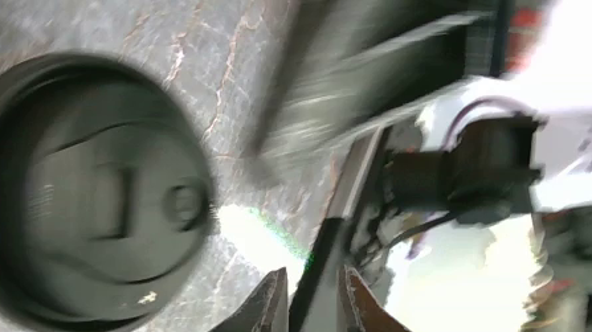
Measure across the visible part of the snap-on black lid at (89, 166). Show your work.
Real span ≈ 8.3 cm
Opposite edges: (20, 322), (133, 68)
Apparent span = √((133 - 20)² + (322 - 68)²) = 278 px
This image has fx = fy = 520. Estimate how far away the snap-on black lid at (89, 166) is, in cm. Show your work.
Distance from the camera = focal length × real span / apparent span = 520 × 8.3 / 278 = 15.5 cm
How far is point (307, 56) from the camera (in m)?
0.134
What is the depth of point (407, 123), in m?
0.551
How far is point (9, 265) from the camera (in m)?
0.129
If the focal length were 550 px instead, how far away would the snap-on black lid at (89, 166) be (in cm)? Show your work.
Distance from the camera = focal length × real span / apparent span = 550 × 8.3 / 278 = 16.4 cm
